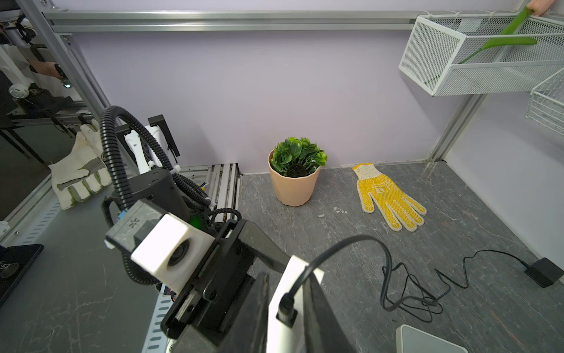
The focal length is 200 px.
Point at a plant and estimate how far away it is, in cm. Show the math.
Position in the image: (296, 159)
Edges: (275, 170), (316, 145)
Size in the image = √((316 - 275)² + (170 - 145)²) = 48 px
Physical size ≈ 11.7 cm
Distance from the camera = focal length · physical size / size in the image = 200 · 11.7 / 48 = 48.8 cm
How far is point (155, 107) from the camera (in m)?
0.522
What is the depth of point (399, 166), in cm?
67.4
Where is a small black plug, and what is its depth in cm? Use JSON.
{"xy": [283, 316], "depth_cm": 10.8}
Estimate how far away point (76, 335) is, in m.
0.357
